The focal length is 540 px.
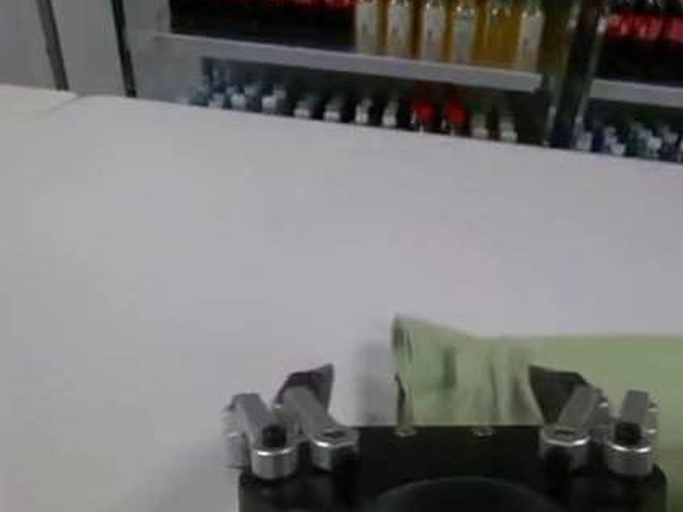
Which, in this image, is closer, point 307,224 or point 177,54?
point 307,224

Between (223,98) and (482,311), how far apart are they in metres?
1.177

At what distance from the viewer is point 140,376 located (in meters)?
0.273

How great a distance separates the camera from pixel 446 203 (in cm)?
43.5

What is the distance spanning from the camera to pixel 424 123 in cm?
127.4

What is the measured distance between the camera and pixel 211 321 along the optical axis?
12.07 inches

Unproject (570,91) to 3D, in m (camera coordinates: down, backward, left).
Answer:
(-0.353, -1.094, -0.491)

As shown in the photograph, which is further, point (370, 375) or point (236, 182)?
point (236, 182)

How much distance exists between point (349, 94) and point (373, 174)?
1057 mm

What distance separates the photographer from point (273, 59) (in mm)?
1239

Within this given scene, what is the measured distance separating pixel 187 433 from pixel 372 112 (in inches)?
46.94

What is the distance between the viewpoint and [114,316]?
1.014ft

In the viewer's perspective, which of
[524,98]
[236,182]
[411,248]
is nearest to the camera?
[411,248]

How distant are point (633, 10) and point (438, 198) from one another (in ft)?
3.205

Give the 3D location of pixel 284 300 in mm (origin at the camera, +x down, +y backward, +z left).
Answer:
(26, -324, 33)

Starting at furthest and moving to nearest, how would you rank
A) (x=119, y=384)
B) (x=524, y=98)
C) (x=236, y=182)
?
(x=524, y=98), (x=236, y=182), (x=119, y=384)

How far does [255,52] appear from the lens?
4.047ft

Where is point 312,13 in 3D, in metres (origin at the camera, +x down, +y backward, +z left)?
(-0.544, -1.205, 0.063)

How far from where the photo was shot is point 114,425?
0.815 ft

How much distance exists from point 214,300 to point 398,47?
3.378 feet

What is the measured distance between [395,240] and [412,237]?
0.55 inches

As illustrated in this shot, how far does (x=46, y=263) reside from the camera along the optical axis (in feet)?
1.147

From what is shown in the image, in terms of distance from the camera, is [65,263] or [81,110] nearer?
[65,263]
